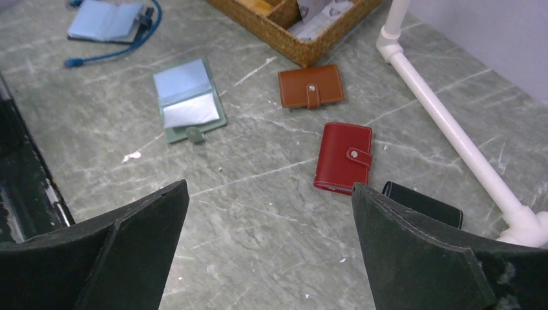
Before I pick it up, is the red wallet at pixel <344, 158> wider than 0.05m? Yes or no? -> Yes.
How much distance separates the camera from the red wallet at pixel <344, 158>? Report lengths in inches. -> ~17in.
